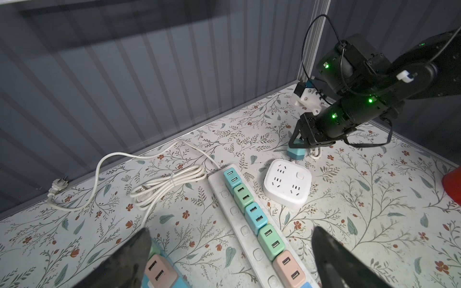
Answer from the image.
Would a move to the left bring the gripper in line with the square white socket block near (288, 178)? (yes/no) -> No
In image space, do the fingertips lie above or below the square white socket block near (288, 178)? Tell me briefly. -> In the frame, the fingertips are below the square white socket block near (288, 178).
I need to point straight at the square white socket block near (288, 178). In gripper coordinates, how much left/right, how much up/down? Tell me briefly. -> The gripper should go 139 mm right and 148 mm down.
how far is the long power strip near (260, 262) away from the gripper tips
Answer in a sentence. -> Measured at the fingertips, my distance to the long power strip near (260, 262) is 238 mm.
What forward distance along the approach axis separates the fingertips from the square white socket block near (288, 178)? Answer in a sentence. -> Along the tool axis, the square white socket block near (288, 178) sits beyond the tool tip by 240 mm.
